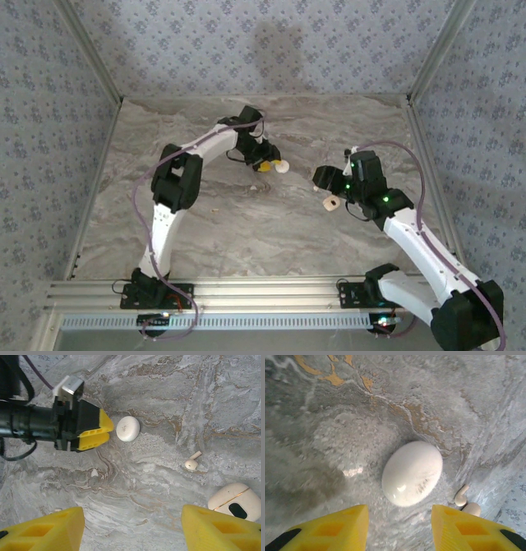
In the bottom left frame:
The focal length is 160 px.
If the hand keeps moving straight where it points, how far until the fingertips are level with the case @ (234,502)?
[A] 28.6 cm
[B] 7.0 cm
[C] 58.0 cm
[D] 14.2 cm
B
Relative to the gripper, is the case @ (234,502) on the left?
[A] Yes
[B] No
B
